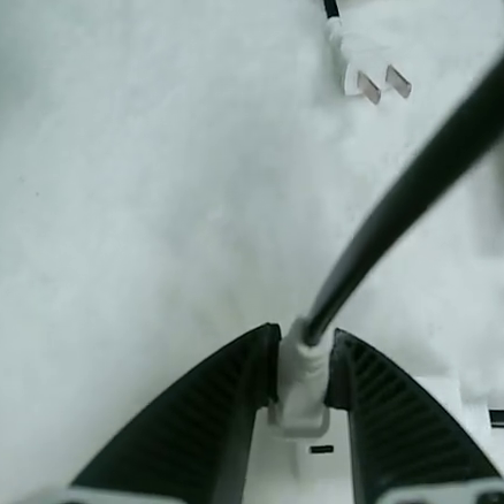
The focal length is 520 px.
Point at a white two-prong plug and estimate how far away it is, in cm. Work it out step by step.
Location: (368, 74)
Edges: (341, 80), (380, 48)
Span in the image = √((380 - 341)² + (80 - 48)²) = 50 px
Actual span ≈ 2.1 cm
Distance = focal length · actual span / span in the image = 520 · 2.1 / 50 = 21.8 cm
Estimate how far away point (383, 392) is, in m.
0.109
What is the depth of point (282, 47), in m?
0.232
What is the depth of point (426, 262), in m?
0.182
